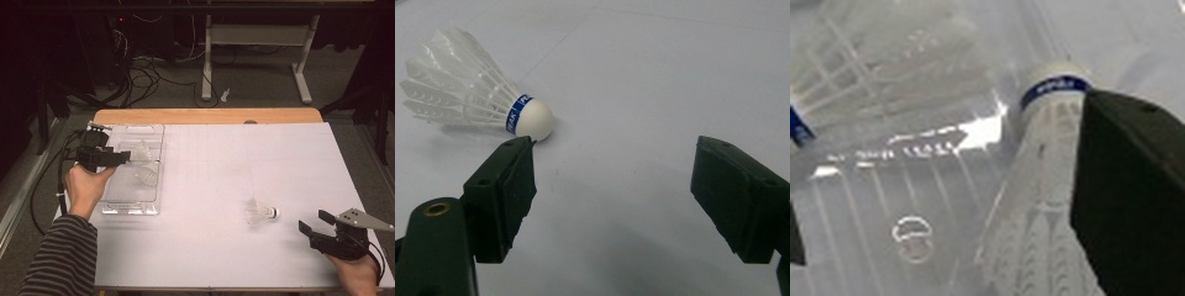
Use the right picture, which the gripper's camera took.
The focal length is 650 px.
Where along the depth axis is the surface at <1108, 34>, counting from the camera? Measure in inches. About 10.6 inches from the camera.
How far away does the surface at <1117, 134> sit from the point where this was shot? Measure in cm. Depth: 10.3 centimeters.
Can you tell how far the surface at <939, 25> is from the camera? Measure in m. 0.188 meters.
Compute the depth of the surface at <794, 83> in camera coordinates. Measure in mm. It's roughly 195 millimeters from the lens.
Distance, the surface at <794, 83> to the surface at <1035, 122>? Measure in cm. Roughly 7.6 centimeters in a straight line.
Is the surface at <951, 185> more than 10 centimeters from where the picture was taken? yep
